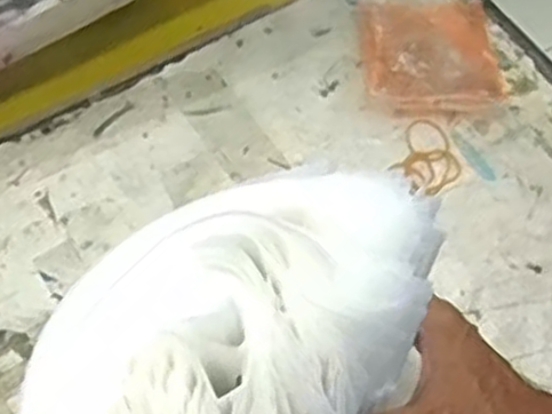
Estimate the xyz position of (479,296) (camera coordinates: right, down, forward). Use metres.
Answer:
(0.148, 0.065, 0.619)

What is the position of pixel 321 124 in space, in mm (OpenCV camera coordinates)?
(37, -67, 699)

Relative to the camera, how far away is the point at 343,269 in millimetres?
358

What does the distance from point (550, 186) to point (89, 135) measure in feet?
1.199

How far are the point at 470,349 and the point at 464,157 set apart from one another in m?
0.252

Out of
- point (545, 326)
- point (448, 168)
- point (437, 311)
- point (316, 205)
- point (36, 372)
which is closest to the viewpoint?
point (36, 372)

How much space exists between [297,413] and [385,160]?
1.238 ft

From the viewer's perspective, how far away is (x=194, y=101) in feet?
2.322

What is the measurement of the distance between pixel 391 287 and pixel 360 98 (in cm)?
37.3

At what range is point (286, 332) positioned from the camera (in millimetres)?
345

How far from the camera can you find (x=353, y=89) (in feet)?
2.340

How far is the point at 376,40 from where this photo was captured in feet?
2.312

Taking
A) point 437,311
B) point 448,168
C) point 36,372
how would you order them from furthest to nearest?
point 448,168 → point 437,311 → point 36,372

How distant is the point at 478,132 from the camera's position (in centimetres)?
69.2

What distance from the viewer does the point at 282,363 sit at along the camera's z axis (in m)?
0.339

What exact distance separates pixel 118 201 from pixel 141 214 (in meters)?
0.021

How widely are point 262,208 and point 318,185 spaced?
0.093 feet

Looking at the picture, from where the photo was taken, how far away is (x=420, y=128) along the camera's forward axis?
0.696 meters

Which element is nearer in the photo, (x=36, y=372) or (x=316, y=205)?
(x=36, y=372)

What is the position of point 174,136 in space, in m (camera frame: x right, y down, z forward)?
(-0.081, -0.056, 0.690)

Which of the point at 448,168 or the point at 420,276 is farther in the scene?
the point at 448,168

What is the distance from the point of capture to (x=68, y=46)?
782 millimetres
